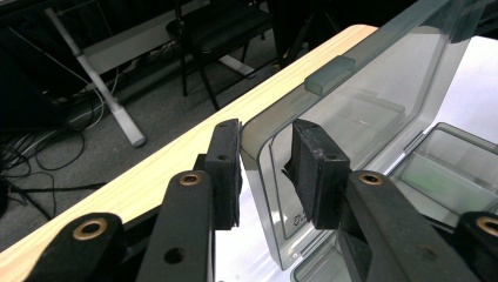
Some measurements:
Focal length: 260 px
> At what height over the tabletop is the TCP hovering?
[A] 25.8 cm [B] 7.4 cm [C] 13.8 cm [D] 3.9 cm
C
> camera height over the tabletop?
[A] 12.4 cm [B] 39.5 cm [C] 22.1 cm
C
